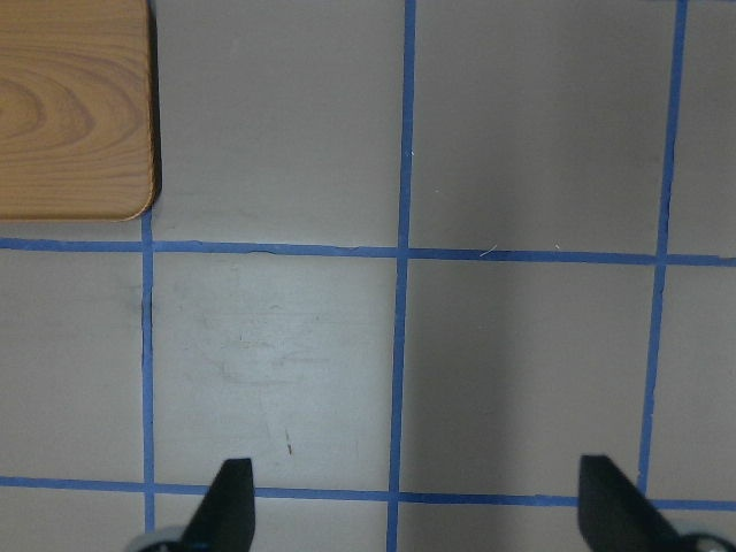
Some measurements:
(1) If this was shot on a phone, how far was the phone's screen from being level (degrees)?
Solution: 5 deg
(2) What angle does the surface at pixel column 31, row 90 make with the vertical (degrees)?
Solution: 89 deg
